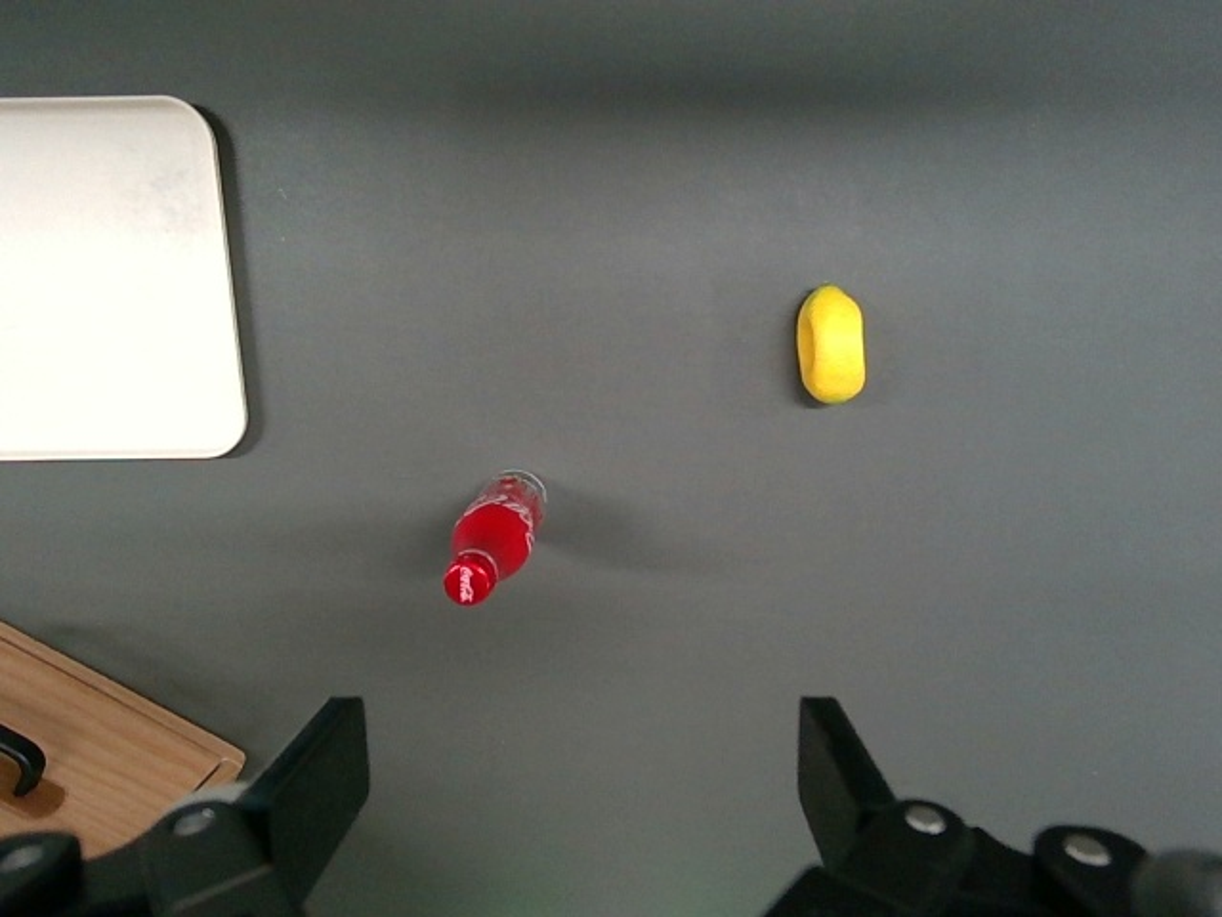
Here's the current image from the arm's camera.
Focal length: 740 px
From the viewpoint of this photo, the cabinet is fifty-seven centimetres away.
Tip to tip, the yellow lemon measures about nine centimetres.
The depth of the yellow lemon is fifty-three centimetres.
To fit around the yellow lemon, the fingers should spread five centimetres.
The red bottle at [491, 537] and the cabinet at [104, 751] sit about thirty-nine centimetres from each other.
